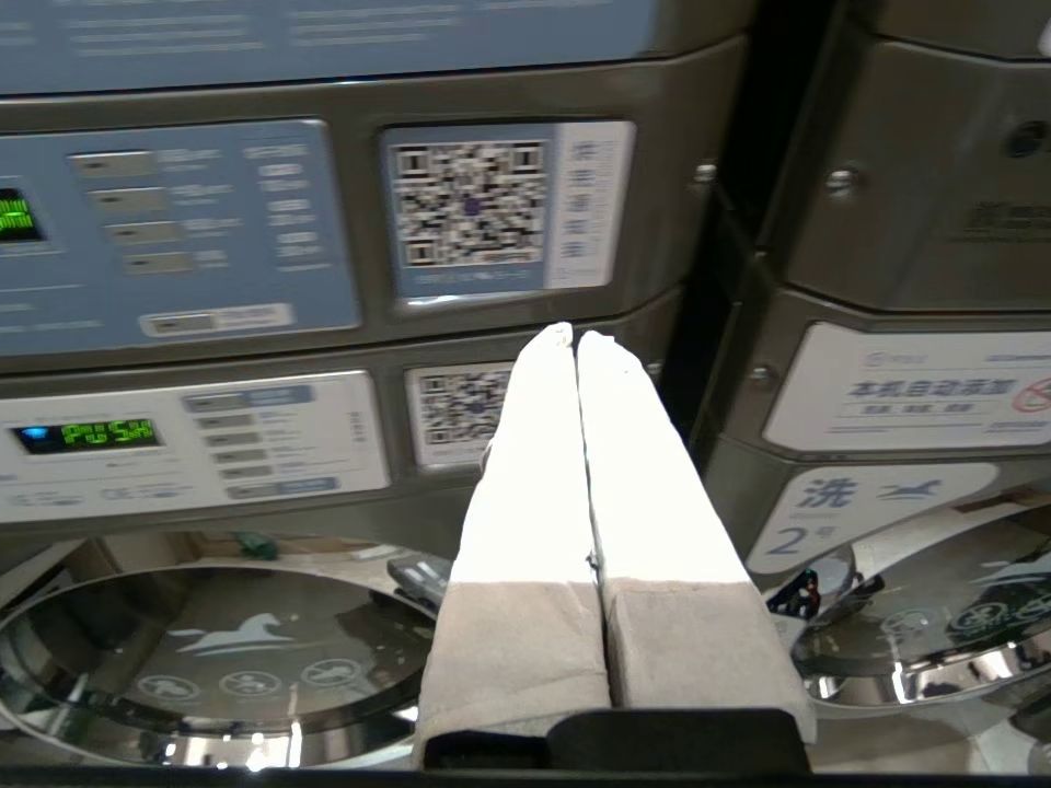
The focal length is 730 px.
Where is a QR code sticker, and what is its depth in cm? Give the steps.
Pixel: (466, 184)
Edges: (395, 206), (545, 201)
Span in pixels = sqrt((545 - 395)**2 + (206 - 201)**2) = 150 px
Real span ~ 6.3 cm
Distance from the camera = focal length * real span / span in pixels = 730 * 6.3 / 150 = 30.7 cm
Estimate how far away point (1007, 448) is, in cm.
48.2
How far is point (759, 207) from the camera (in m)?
0.40
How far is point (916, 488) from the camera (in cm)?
51.5
